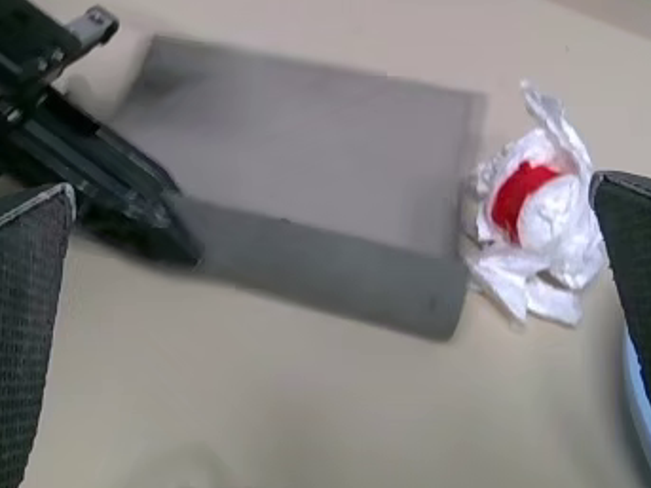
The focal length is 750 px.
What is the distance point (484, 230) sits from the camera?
289 millimetres

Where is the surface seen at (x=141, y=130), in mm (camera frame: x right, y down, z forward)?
(-77, -47, 306)

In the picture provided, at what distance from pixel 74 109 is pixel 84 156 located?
19 millimetres

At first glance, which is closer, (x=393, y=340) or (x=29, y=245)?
(x=29, y=245)

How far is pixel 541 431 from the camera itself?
0.776ft

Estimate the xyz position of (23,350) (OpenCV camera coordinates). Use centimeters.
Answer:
(-3.3, 1.2, 8.1)

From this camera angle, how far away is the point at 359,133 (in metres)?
0.334

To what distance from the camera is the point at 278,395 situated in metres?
0.230

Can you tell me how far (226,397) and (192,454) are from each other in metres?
0.021

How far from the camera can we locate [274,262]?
252 mm

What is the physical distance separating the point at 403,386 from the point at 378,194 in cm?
9.2

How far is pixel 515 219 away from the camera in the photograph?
0.902ft

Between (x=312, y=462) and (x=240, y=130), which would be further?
(x=240, y=130)

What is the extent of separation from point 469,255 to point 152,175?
0.401 ft

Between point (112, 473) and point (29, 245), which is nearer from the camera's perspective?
point (29, 245)

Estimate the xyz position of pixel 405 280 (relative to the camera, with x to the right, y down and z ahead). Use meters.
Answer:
(0.025, 0.011, 0.246)

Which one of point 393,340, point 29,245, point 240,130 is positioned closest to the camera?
point 29,245

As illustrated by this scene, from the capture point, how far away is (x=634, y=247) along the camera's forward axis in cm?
9.5

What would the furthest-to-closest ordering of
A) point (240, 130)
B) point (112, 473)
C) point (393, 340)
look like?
1. point (240, 130)
2. point (393, 340)
3. point (112, 473)

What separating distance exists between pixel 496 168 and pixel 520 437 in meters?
0.106

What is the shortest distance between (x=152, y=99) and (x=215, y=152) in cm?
4.5

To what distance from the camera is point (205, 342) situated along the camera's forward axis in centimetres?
23.9

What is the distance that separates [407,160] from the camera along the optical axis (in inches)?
12.81
